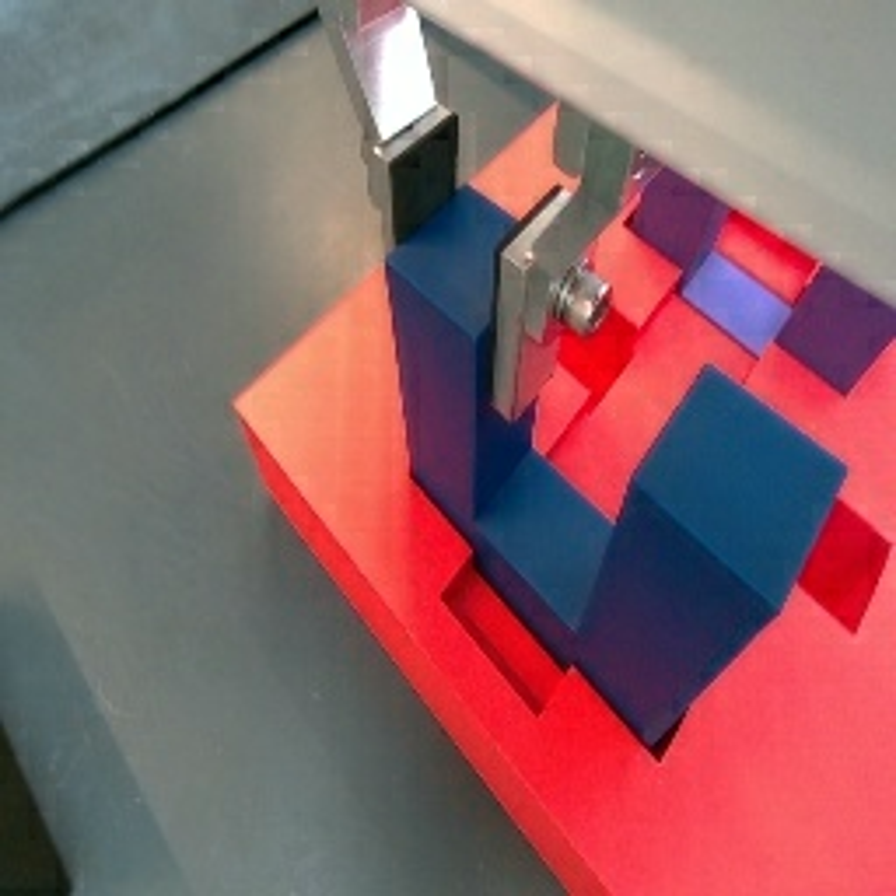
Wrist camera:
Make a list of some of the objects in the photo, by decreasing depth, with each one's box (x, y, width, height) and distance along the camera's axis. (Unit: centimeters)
- purple block: [682, 252, 109, 105], 23.9 cm
- purple block: [630, 168, 98, 108], 22.6 cm
- purple block: [777, 270, 119, 126], 20.1 cm
- red puzzle board: [238, 116, 658, 780], 15.5 cm

